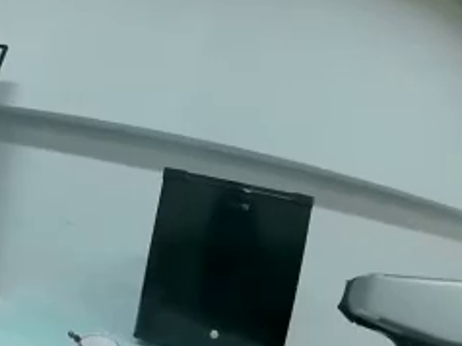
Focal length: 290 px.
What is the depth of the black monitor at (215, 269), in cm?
74.4
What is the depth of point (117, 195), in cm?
135.9
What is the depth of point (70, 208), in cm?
134.4
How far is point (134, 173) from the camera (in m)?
1.365
